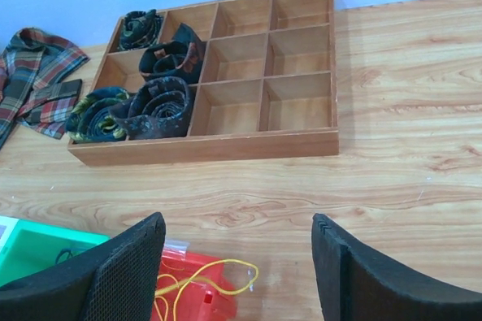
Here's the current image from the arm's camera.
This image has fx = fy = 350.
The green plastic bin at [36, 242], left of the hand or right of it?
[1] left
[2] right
[1] left
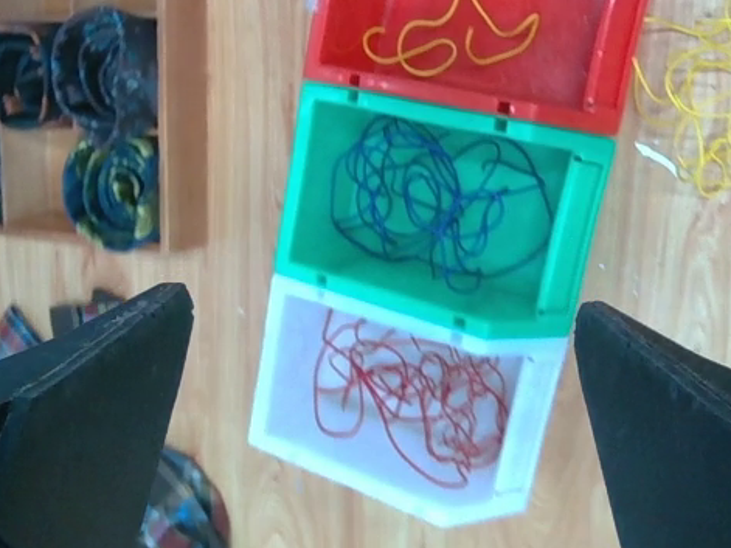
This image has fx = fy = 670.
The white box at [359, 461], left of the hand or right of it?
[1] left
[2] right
[1] left
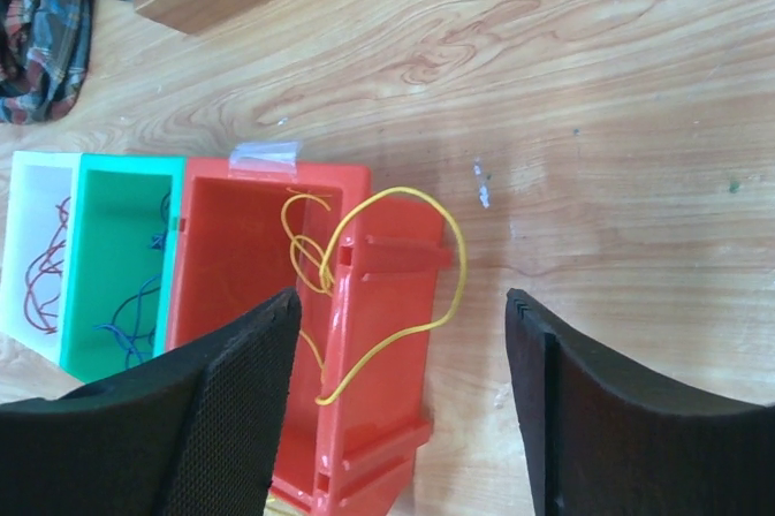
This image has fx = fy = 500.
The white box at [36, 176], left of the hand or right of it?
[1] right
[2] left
[2] left
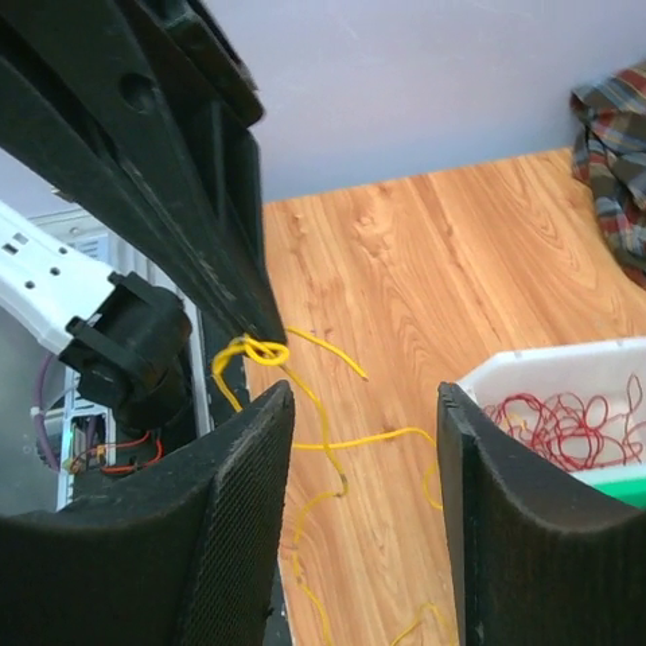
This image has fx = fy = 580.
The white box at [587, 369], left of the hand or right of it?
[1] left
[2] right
[2] right
